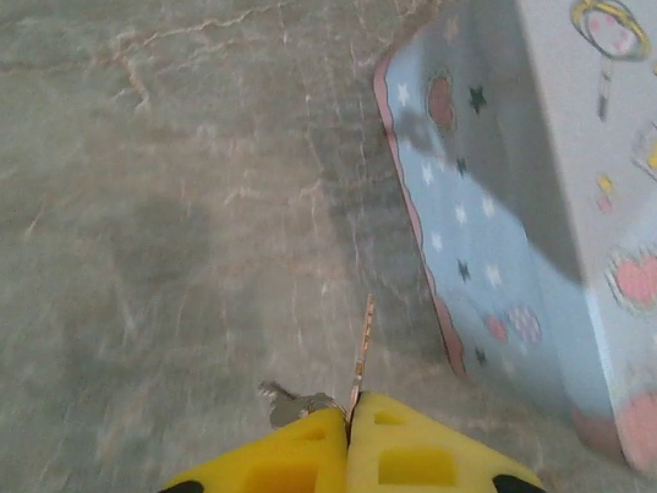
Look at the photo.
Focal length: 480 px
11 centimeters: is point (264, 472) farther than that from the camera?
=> nope
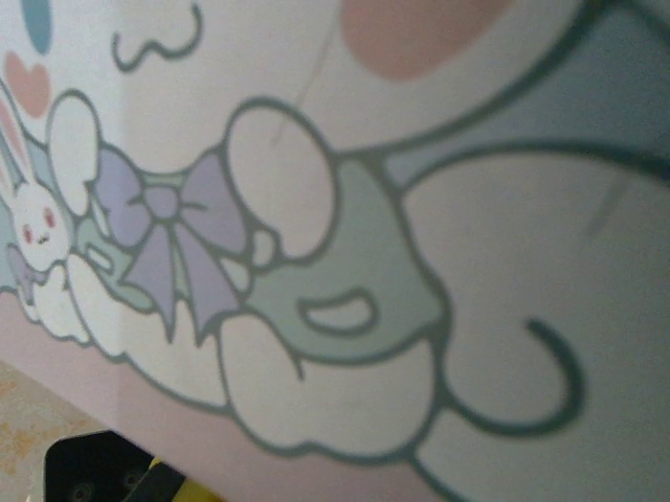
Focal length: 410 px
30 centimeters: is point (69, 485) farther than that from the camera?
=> nope
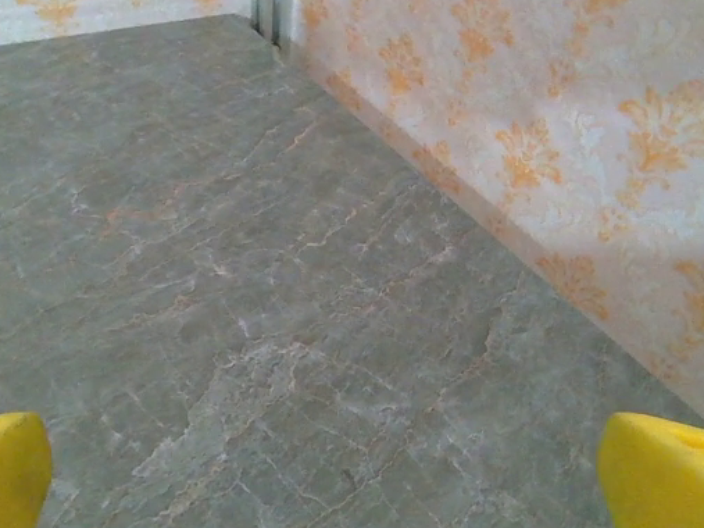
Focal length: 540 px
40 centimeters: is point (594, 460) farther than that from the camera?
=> nope
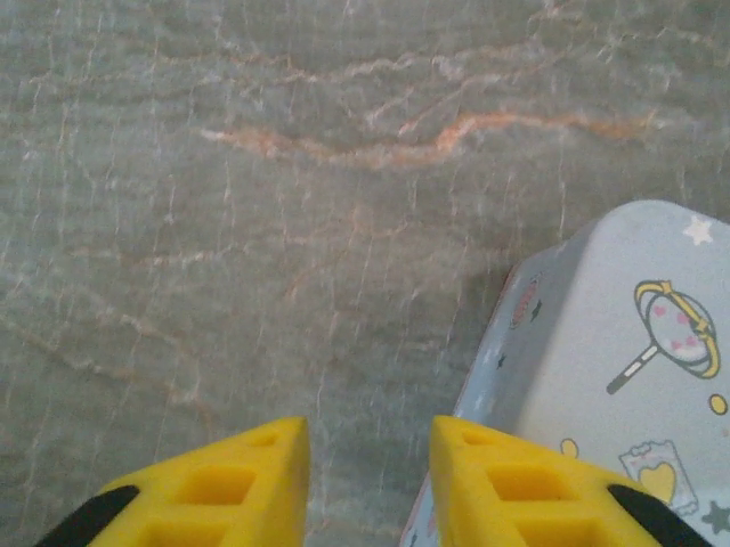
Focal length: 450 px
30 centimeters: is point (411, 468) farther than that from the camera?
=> nope
